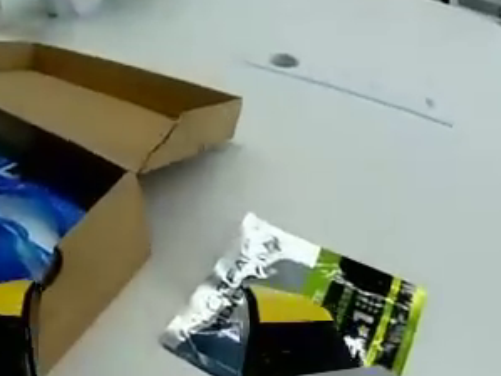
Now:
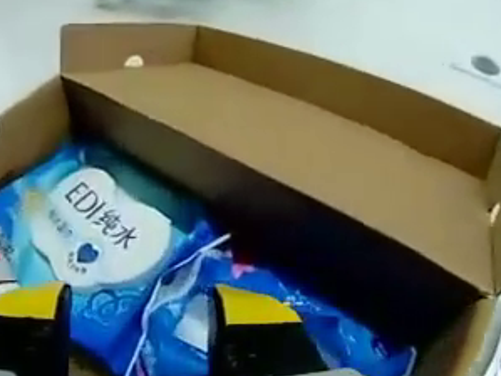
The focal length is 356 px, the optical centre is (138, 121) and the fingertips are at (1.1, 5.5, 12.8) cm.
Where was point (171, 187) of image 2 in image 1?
out of view
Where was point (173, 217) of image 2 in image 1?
out of view
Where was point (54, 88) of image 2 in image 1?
out of view
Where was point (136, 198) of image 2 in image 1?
out of view
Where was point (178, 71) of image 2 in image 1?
[14, 74]
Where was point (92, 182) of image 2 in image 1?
out of view
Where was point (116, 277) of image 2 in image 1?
out of view
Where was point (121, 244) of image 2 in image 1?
out of view
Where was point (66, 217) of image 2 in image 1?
out of view
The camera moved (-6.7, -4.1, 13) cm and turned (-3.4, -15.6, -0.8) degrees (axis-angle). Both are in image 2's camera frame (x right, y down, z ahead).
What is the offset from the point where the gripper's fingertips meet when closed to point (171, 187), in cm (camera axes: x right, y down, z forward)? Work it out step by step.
Match in image 1: out of view, so can't triangulate
Estimated depth ≈ 21.2 cm
Right of the camera = (x − centre x) × depth / focal length = (171 − 138) × 21.2 / 356 = 2.0 cm
Down from the camera = (y − centre y) × depth / focal length = (187 − 121) × 21.2 / 356 = 3.9 cm
From the fingertips = (right, down, depth) − fingertips = (2.0, 3.9, 21.2) − (1.1, 5.5, 12.8) = (0.9, -1.6, 8.4) cm
Between the fingers? no
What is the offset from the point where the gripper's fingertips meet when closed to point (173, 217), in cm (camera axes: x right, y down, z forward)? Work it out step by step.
Match in image 1: out of view, so can't triangulate
Estimated depth ≈ 20.1 cm
Right of the camera ≈ 2.0 cm
Down from the camera ≈ 5.6 cm
From the fingertips = (right, down, depth) − fingertips = (2.0, 5.6, 20.1) − (1.1, 5.5, 12.8) = (0.9, 0.1, 7.3) cm
Between the fingers? no
